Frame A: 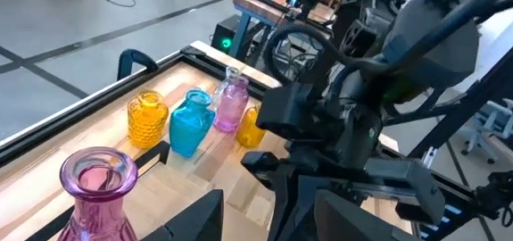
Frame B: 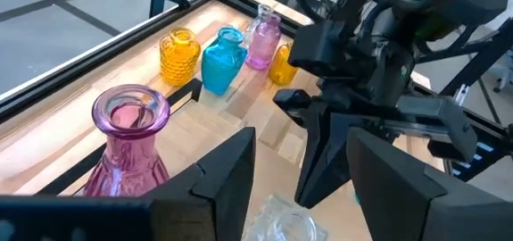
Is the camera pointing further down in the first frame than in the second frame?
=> no
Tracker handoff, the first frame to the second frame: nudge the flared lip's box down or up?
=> up
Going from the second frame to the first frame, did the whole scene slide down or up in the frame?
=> down
